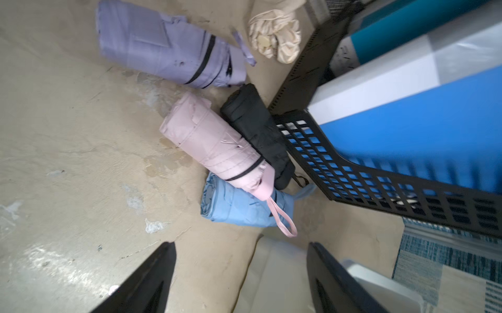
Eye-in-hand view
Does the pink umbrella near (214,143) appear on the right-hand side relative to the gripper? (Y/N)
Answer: N
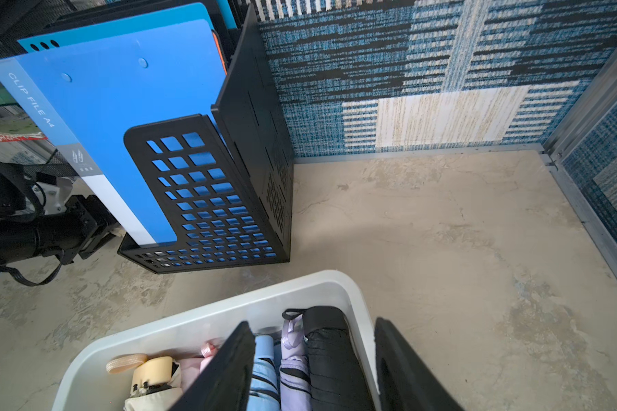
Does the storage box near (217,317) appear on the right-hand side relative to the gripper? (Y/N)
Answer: N
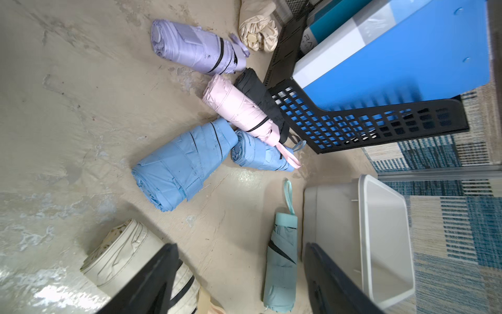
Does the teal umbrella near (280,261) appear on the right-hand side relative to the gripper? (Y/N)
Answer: Y
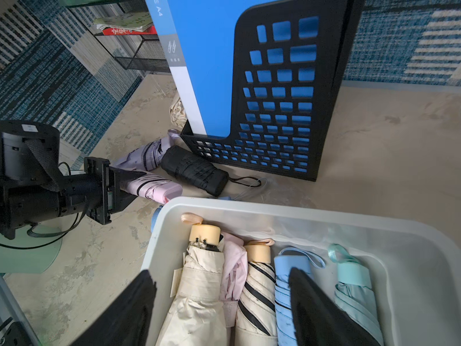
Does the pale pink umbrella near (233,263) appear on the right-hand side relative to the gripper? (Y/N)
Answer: Y
